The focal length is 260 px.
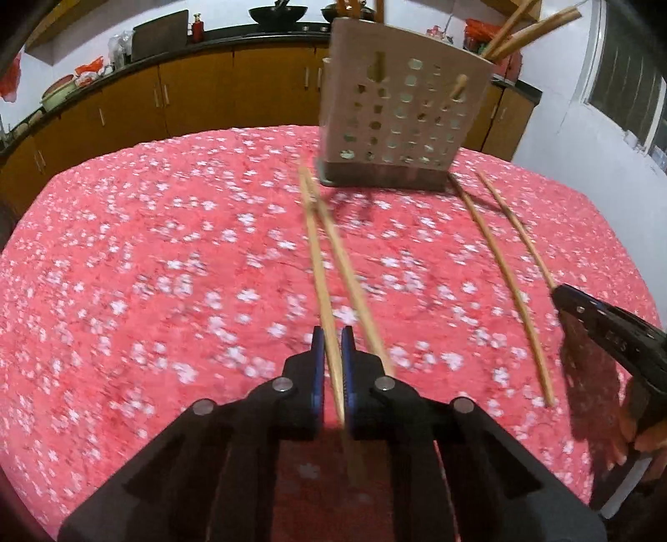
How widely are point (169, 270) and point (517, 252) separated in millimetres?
286

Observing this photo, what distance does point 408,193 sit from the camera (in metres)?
0.22

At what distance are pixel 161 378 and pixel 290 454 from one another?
2.97 inches

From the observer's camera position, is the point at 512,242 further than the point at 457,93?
Yes

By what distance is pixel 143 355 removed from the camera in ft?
0.35

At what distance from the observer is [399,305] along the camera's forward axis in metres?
0.15

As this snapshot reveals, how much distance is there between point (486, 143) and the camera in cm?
136.3

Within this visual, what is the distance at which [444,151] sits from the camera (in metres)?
0.20

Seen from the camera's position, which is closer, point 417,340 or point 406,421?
point 406,421

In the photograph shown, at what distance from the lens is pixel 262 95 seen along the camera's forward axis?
988mm

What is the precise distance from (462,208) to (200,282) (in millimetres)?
234

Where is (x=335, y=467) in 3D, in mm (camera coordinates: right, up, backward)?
(1, -88, -91)

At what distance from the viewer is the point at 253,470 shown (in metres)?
0.04

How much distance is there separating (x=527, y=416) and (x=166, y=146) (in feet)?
1.44

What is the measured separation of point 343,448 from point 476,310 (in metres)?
0.12

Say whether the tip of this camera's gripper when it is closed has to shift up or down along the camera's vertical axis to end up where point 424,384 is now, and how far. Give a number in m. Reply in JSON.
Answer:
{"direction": "down", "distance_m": 0.024}

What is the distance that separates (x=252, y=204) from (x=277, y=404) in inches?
6.25

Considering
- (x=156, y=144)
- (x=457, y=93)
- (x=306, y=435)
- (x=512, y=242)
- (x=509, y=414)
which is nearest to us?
(x=306, y=435)

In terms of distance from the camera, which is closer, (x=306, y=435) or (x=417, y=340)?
(x=306, y=435)

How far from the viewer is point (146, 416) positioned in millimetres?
89

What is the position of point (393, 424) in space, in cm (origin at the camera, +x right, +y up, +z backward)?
(1.7, -4.2, -6.1)

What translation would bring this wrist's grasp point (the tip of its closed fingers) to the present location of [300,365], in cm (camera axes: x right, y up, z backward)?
(-1.1, 0.1, 4.2)

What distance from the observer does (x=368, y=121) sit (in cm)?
17.0

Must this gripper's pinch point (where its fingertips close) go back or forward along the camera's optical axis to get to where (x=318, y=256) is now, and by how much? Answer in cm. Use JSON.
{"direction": "forward", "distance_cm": 3.3}

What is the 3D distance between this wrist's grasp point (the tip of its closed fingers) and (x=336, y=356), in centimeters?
1.2

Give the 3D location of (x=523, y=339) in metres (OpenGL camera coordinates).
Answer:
(0.135, -0.048, -0.139)

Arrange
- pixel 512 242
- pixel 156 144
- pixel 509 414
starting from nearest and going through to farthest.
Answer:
1. pixel 509 414
2. pixel 512 242
3. pixel 156 144
